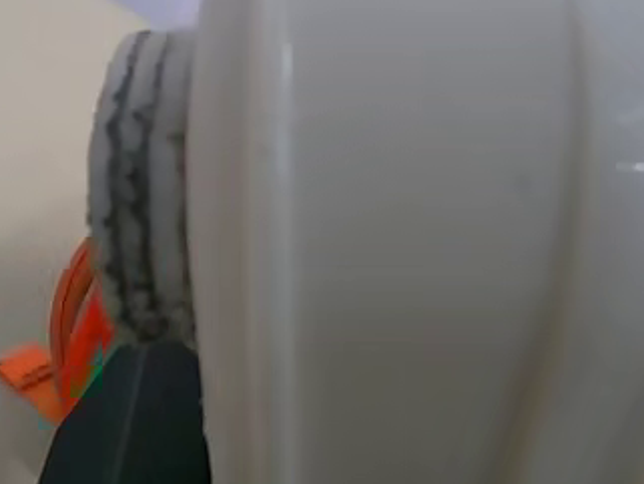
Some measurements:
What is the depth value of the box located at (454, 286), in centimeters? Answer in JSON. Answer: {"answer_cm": 6.0}
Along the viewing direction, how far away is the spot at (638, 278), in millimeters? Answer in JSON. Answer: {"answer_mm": 59}
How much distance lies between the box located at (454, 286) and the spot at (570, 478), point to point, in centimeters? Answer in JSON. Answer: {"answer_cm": 2.0}
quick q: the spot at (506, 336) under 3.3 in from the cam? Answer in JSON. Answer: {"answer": true}
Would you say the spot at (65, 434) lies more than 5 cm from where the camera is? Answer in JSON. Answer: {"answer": true}
